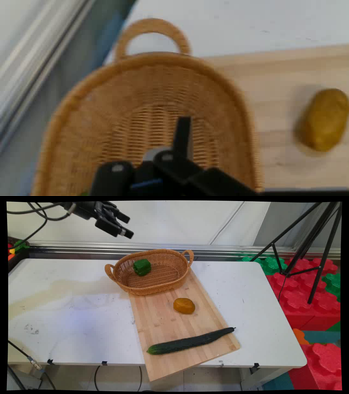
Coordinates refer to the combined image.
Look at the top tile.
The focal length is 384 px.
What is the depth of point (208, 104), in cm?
55.7
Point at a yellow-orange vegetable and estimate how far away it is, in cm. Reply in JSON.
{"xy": [327, 120], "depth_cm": 49.9}
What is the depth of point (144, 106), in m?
0.571
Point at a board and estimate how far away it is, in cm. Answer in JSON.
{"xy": [286, 85], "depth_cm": 59.4}
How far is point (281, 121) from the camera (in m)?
0.561
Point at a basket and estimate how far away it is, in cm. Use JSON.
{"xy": [146, 105], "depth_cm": 57.1}
